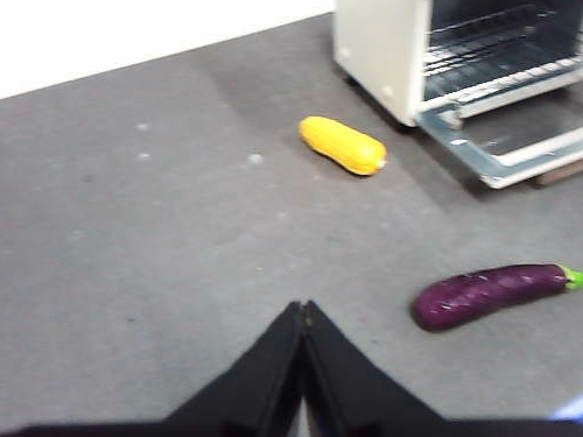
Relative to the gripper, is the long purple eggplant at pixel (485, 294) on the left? No.
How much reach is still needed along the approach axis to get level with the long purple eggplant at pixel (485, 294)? Looks like 304 millimeters.
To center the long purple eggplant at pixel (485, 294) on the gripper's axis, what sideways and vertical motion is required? It's 160 millimeters to the right and 159 millimeters down.
